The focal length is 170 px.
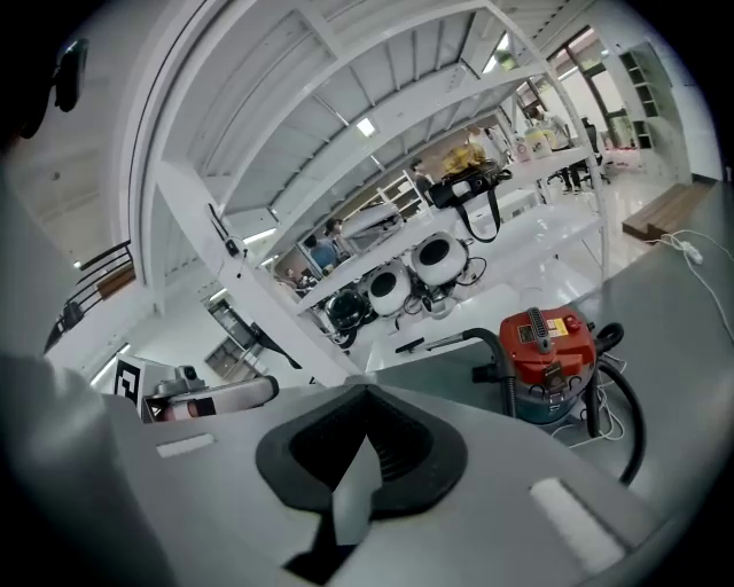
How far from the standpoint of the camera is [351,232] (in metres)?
0.996

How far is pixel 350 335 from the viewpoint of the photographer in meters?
1.157

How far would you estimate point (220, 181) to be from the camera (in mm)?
1531

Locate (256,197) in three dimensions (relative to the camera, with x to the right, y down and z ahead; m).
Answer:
(-0.815, -0.740, 1.046)

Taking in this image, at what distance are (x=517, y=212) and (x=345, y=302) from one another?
155.0 centimetres

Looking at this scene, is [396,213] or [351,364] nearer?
[396,213]

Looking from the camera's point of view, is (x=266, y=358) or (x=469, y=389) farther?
(x=266, y=358)

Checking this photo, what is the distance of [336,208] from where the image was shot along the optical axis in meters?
1.271

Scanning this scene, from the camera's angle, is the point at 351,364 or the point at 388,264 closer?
the point at 388,264

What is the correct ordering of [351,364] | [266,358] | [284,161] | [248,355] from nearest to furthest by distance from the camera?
[284,161], [351,364], [248,355], [266,358]

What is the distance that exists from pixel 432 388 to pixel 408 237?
803 mm

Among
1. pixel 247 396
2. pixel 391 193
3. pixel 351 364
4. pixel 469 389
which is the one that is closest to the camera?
pixel 247 396

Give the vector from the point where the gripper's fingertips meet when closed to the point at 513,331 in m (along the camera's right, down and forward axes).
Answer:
(0.424, 0.044, 0.296)

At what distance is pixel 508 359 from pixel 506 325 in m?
0.130

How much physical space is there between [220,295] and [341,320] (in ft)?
14.917

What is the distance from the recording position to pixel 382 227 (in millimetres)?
1035

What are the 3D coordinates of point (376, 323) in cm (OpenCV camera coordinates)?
(6.6, 17.3, 113.5)

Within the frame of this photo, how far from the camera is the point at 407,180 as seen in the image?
4646 mm

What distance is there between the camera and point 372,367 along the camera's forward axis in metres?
1.472

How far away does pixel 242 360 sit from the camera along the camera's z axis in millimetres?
3319

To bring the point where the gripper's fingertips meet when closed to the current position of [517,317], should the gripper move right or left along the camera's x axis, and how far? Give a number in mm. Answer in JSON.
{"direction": "right", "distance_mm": 464}

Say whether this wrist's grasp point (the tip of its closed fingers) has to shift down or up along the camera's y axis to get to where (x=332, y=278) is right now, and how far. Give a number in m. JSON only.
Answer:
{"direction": "up", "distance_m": 0.177}

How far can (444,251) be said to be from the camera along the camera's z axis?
836 mm

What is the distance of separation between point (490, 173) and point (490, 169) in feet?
0.085

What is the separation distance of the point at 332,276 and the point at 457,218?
0.787m

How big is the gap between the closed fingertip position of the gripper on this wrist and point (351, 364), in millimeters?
1464

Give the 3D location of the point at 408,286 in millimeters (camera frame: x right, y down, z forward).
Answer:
(253, -71, 1021)
